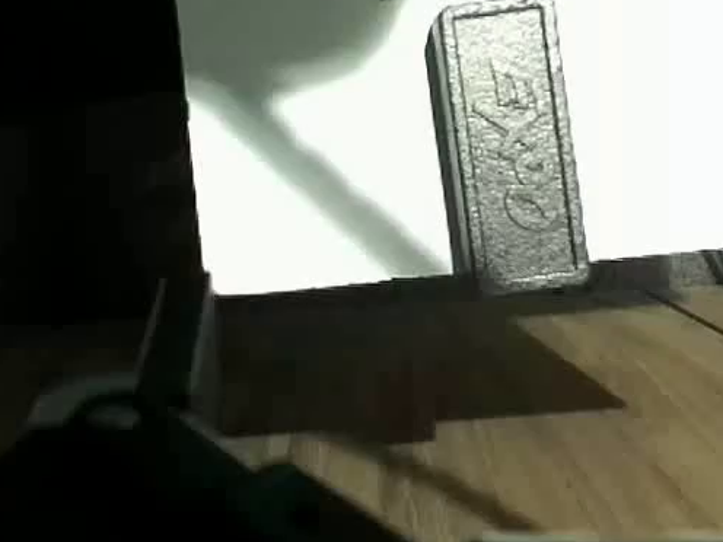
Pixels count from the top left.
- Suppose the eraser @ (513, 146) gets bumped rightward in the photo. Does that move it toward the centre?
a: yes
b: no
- b
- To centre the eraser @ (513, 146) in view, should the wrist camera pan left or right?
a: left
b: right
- b
